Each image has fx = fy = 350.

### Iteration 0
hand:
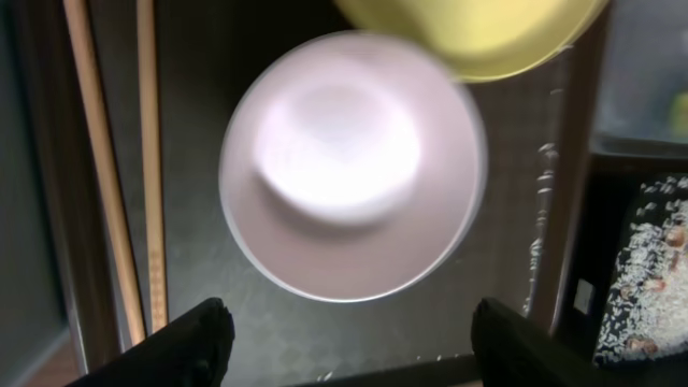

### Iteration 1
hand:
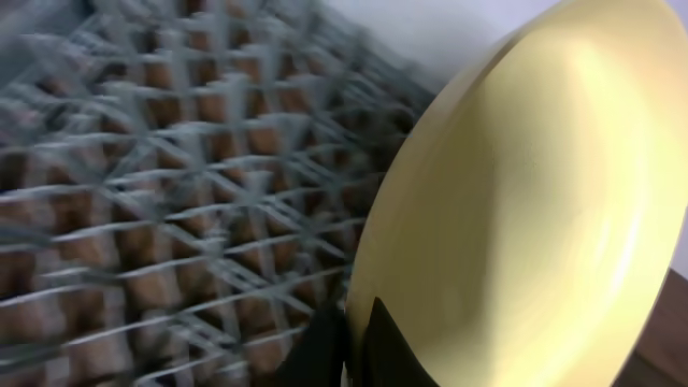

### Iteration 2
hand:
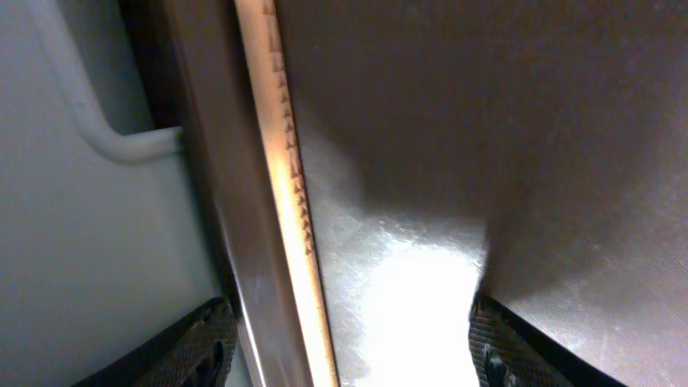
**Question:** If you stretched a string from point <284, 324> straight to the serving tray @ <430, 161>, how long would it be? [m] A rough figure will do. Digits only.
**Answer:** 0.06

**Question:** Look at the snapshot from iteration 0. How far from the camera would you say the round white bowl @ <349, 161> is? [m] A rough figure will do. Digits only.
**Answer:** 0.19

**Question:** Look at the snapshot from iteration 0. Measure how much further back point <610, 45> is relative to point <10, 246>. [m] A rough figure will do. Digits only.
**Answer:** 0.09

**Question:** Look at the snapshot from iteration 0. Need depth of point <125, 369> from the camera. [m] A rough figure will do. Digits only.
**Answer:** 0.06

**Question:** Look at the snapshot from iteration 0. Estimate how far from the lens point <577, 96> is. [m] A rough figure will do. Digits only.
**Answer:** 0.23

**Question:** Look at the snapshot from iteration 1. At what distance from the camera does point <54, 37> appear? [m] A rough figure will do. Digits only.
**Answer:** 0.28

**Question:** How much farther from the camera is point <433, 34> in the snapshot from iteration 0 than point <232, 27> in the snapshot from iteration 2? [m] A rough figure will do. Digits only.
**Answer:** 0.12

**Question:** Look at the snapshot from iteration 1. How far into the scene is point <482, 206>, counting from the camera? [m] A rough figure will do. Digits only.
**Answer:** 0.12

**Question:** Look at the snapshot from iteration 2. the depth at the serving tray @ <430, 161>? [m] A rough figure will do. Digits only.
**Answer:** 0.08

